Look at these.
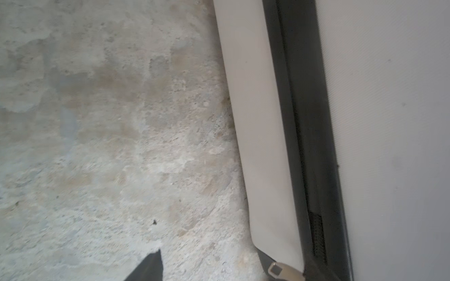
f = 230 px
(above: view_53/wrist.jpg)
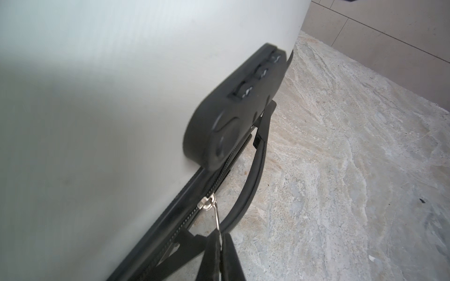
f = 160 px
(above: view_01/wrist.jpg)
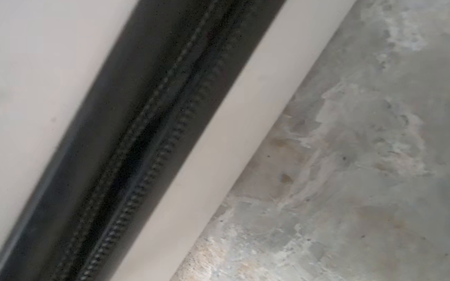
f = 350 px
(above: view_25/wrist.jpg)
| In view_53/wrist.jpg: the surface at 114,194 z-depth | 182 mm |
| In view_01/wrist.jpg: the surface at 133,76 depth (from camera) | 42 mm |
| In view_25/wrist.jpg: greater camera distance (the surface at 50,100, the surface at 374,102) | the surface at 374,102 |
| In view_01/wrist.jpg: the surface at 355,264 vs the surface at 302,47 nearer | the surface at 355,264 |
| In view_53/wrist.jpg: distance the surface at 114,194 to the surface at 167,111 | 75 mm |
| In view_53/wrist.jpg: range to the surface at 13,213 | 154 mm |
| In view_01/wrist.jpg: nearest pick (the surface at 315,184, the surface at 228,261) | the surface at 228,261 |
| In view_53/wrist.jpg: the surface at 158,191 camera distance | 199 mm |
